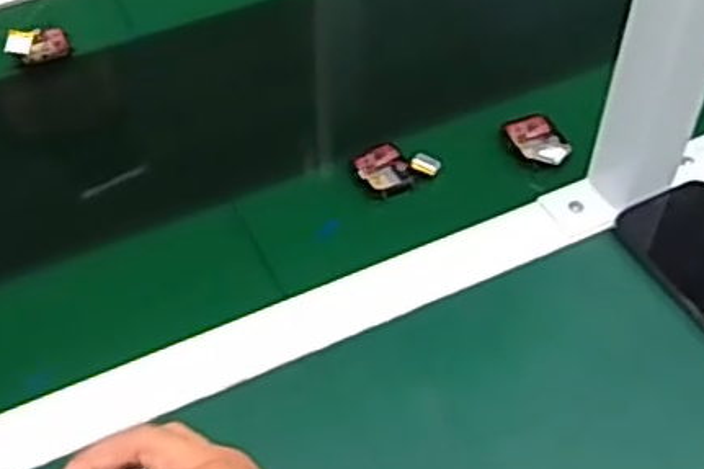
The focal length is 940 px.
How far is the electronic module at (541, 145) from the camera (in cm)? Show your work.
Endpoints: (504, 142), (569, 142)
Actual size ~ 4.7 cm
Size in pixels = 569 - 504 = 65 px
Depth = focal length * actual size / size in pixels = 940 * 4.7 / 65 = 68.0 cm
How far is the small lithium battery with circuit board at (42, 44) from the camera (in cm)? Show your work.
Endpoints: (3, 49), (72, 45)
Actual size ~ 5.7 cm
Size in pixels = sqrt((72 - 3)**2 + (49 - 45)**2) = 69 px
Depth = focal length * actual size / size in pixels = 940 * 5.7 / 69 = 77.7 cm
